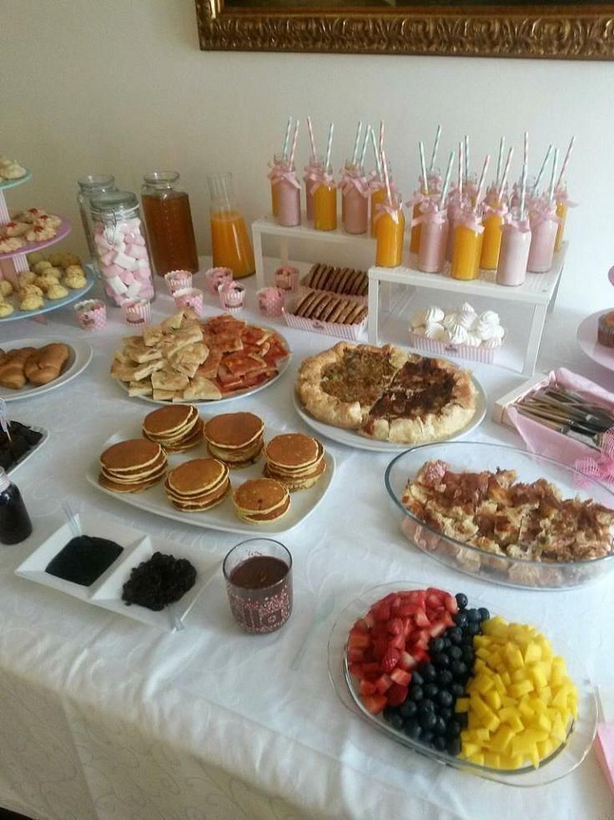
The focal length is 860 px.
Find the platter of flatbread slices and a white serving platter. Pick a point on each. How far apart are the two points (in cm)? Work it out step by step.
Platter of flatbread slices: at (199, 359), depth ≈ 147.6 cm
White serving platter: at (223, 509), depth ≈ 119.9 cm
Gap in the image plane ≈ 23.4 cm
Depth gap = 147.6 − 119.9 = 27.7 cm
Straight-line distance = √(gap in the image plane² + depth gap²) = √(23.4² + 27.7²) = 36.3 cm
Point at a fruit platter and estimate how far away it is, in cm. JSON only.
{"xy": [461, 685], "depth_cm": 94.1}
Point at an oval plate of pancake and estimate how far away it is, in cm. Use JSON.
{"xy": [214, 471], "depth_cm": 119.8}
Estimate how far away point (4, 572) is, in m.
1.13
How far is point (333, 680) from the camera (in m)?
0.99
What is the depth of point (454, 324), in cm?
151.4
